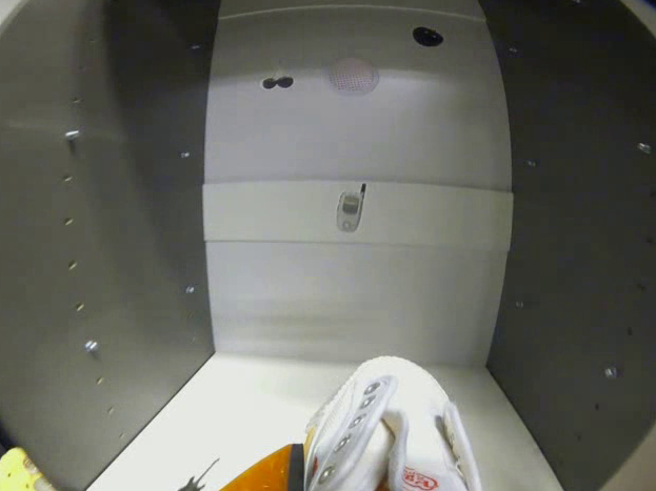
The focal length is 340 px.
Q: What is the distance between the open shoe cabinet at pixel [357, 253] and the white floor board at pixel [220, 432], measured point to point?
A: 9 inches
Q: What's the distance from my viewpoint to the white floor board at pixel [220, 432]?
A: 9 inches
Q: Taking 30 inches as the threshold, is the open shoe cabinet at pixel [357, 253] beyond it from the camera? Return a boolean.
A: false
Q: Seen from the camera, which is farther off, pixel [461, 78] or pixel [142, 179]?
A: pixel [461, 78]
Q: ok so pixel [505, 486] and pixel [272, 342], which one is further away from the camera in this shot
A: pixel [272, 342]
Q: For my depth test, please say which of pixel [224, 369] and pixel [45, 428] is the farther object.
A: pixel [224, 369]
Q: camera to pixel [477, 324] distance pls
A: 14 inches
